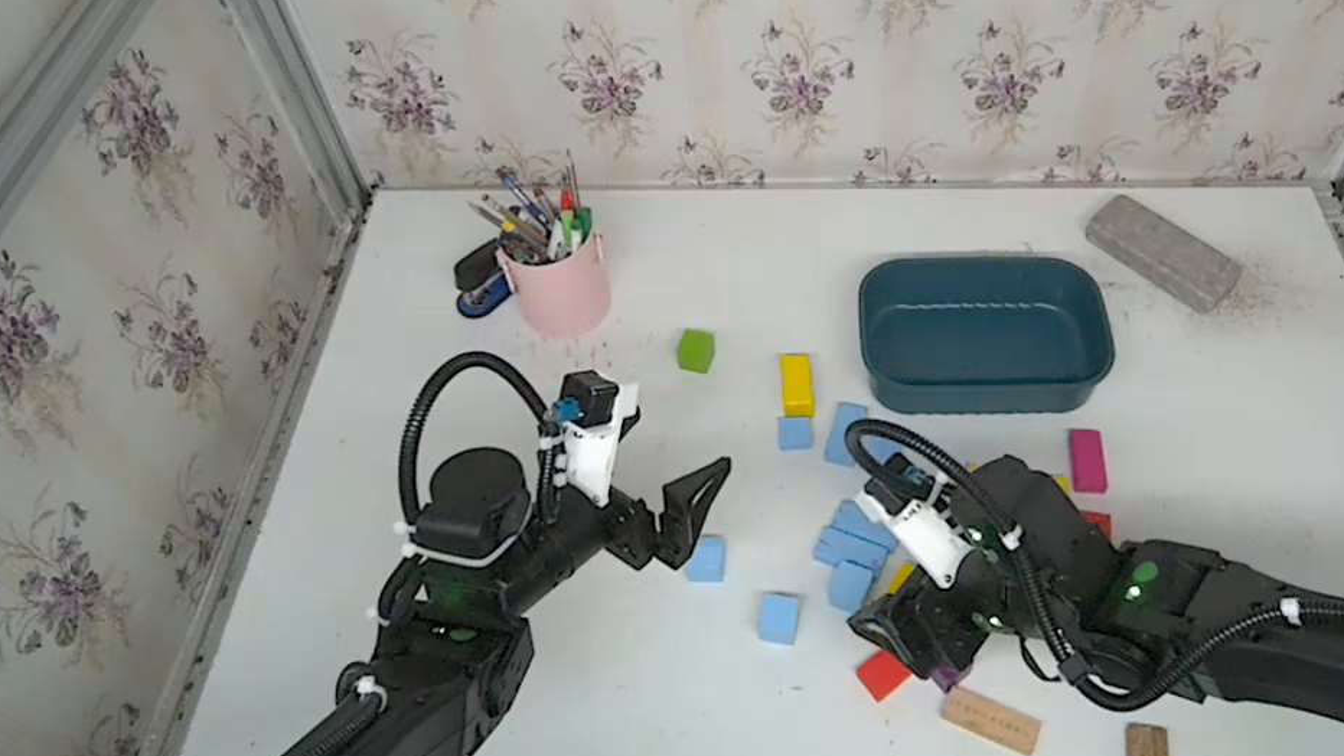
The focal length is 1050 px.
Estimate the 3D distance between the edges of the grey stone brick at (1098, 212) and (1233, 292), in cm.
16.5
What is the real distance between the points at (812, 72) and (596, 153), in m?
0.27
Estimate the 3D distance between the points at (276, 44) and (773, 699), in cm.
79.6
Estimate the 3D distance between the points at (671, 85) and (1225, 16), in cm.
59.8
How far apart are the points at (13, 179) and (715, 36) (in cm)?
62.5
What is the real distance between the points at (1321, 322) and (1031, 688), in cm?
53.0
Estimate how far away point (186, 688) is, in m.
0.91
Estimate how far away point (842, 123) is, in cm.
120.5
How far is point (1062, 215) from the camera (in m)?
1.22
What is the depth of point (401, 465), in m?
0.61
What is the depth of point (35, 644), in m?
0.77
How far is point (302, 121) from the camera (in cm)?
113.5
